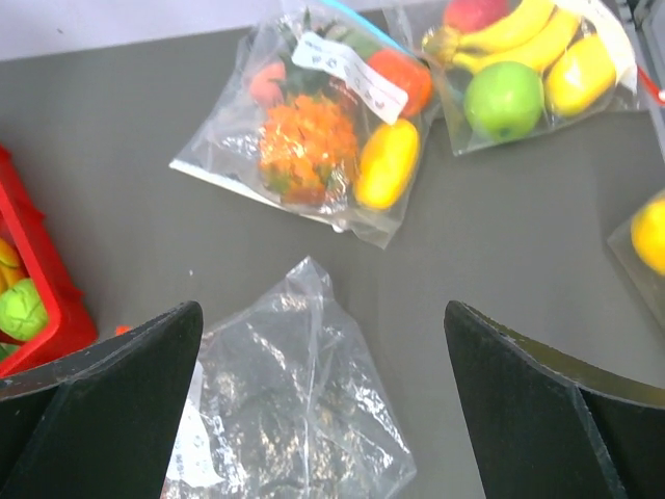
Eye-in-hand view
Given the surface at column 296, row 206 and the surface at column 173, row 136, the farther one from the lens is the surface at column 173, row 136.
Depth comparison of the surface at column 147, row 468 and the surface at column 338, row 409: the farther is the surface at column 338, row 409.
Between the surface at column 22, row 165 and the surface at column 126, row 447, the lens is nearest to the surface at column 126, row 447.
The distance between the lens and the surface at column 483, row 383 is 11.3 cm.
Measured point to point, the surface at column 22, row 165 and the surface at column 338, row 409 are 58.3 cm apart.
